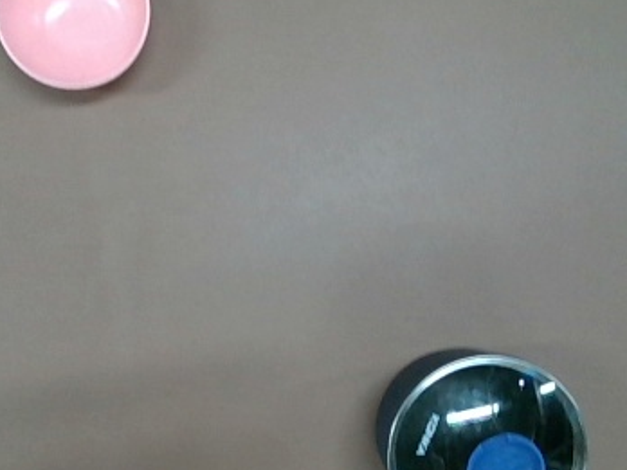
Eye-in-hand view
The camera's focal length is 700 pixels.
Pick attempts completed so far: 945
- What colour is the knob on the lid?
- Blue.
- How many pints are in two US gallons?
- There are 16 US pints in two US gallons.
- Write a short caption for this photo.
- A bowl and a round container with a clear lid sit at opposite corners of a plain surface.
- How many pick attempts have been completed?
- 945 pick attempts have been completed so far.
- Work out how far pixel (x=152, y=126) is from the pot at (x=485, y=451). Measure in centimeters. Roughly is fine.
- 41 cm
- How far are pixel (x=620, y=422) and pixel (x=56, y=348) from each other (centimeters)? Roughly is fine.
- 55 cm
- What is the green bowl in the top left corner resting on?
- The bowl is pink, and it's on a plain greyish-brown surface.
